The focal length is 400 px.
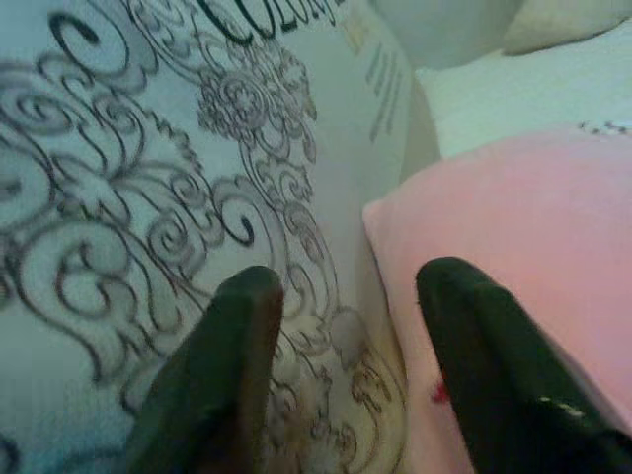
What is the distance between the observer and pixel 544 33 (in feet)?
2.768

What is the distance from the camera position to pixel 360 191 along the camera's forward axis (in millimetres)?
300

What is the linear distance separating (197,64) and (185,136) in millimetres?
48

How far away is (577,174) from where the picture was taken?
0.190 metres

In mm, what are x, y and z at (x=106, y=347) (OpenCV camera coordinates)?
(-54, 27, 100)

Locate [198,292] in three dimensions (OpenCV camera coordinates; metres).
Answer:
(-0.040, 0.018, 0.131)

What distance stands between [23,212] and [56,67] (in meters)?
0.053

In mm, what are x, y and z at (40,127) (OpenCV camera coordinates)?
(-77, -31, 110)

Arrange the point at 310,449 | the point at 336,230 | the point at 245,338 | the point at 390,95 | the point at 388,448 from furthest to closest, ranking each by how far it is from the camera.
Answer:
the point at 390,95, the point at 336,230, the point at 388,448, the point at 310,449, the point at 245,338

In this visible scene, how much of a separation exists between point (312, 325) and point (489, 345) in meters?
0.121

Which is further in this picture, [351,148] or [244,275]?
[351,148]

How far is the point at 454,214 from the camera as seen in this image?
0.202m

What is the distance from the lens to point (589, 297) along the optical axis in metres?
0.130

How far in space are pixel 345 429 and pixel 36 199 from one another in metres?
0.142

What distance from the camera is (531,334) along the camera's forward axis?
0.217 ft

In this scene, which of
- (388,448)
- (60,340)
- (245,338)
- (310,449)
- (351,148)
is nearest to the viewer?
(245,338)

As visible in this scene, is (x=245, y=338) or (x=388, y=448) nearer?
(x=245, y=338)

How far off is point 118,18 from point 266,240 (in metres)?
0.103

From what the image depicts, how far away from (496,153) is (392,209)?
73 millimetres

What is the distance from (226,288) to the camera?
0.279 feet

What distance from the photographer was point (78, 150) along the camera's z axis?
0.382 feet

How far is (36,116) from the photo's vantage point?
0.363 ft

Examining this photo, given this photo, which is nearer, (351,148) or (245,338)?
(245,338)
